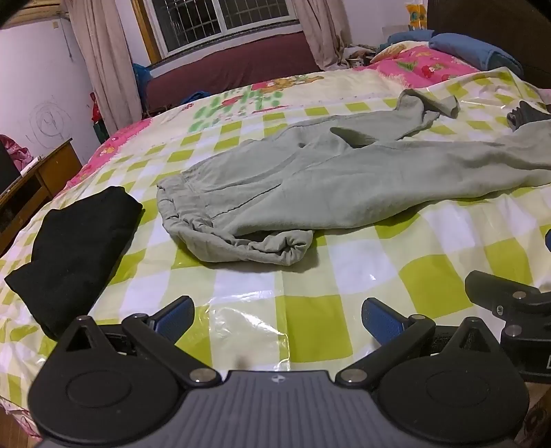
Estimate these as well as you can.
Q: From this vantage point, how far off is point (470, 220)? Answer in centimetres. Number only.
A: 21.7
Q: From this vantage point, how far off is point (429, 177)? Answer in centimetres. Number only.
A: 26.4
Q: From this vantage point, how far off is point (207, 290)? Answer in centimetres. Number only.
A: 23.0
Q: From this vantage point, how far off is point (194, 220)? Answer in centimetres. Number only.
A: 26.4
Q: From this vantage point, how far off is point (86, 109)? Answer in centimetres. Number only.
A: 175.7
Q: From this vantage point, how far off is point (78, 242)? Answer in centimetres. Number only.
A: 29.7
